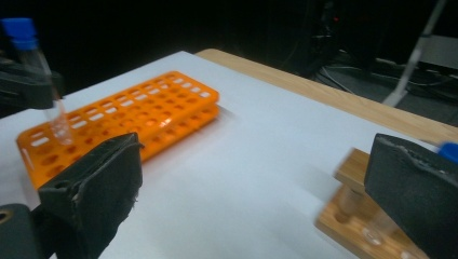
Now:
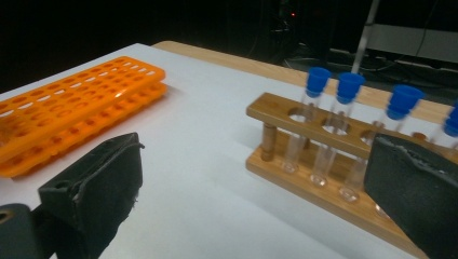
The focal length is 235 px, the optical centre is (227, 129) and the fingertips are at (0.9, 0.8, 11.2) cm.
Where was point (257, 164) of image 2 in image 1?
[331, 226]
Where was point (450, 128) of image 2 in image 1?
out of view
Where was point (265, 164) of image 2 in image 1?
[340, 227]
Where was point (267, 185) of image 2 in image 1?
[341, 252]
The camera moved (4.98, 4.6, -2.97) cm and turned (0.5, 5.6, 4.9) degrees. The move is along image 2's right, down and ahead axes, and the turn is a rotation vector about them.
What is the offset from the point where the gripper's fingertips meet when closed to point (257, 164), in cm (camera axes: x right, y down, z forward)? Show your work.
Match in image 1: (331, 226)
Lens distortion: small
Without the rotation = (331, 226) rotated by (-0.5, -5.6, -4.9) degrees = (312, 217)
Parallax in x = 312 - 257 = 55 px
Pixels from centre = 312 - 227 = 85 px
Depth = (focal length · move right - pixels from centre · move ahead) / parallax = (235 · 4.98 - 85 · (-2.97)) / 55 = (1170.3 - (-252.45)) / 55 = 1422.75 / 55 = 25.9 cm
Right of the camera = (x - centre x) · depth / focal length = (257 - 227) · 25.9 / 235 = 3.3 cm
Down from the camera = (y - centre y) · depth / focal length = (164 - 129) · 25.9 / 235 = 3.9 cm
From the fingertips = (right, down, depth) - fingertips = (3.3, 3.9, 25.9) - (0.9, 0.8, 11.2) = (2.4, 3.1, 14.7) cm
Between the fingers? no
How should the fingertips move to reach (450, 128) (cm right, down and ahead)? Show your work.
Match in image 1: out of view, so can't triangulate
Depth ≈ 14.1 cm
Right of the camera = (x - centre x) · depth / focal length = (450 - 227) · 14.1 / 235 = 13.4 cm
Down from the camera = (y - centre y) · depth / focal length = (128 - 129) · 14.1 / 235 = -0.1 cm
From the fingertips = (right, down, depth) - fingertips = (13.4, -0.1, 14.1) - (0.9, 0.8, 11.2) = (12.5, -0.9, 2.9) cm
Between the fingers? no
